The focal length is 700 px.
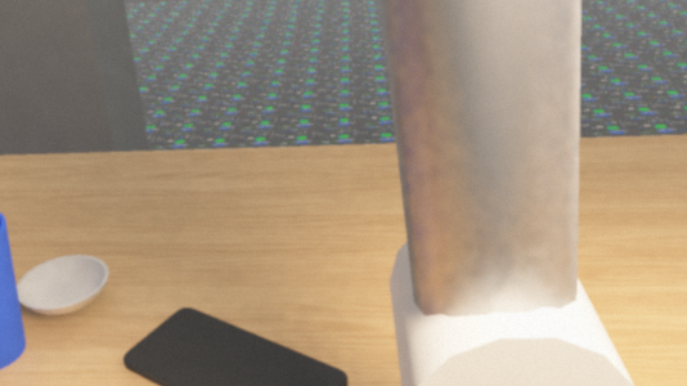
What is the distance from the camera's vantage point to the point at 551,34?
21.0 cm

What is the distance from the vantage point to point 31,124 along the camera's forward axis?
1658 millimetres

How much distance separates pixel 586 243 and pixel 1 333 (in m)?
0.491

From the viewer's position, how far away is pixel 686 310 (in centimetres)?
56.7

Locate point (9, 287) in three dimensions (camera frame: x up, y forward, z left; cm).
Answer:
(-7.1, 49.6, 24.7)

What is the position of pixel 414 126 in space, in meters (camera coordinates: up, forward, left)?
(0.022, 0.232, -0.023)

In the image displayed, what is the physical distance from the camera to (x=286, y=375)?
49.5cm

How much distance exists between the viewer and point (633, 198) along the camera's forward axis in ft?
2.349

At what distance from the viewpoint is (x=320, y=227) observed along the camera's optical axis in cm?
68.3

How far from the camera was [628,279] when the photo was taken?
602mm

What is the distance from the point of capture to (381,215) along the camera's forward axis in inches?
27.54

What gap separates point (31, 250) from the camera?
0.657m

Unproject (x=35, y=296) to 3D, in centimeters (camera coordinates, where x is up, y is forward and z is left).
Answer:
(-9.0, 58.0, 26.5)
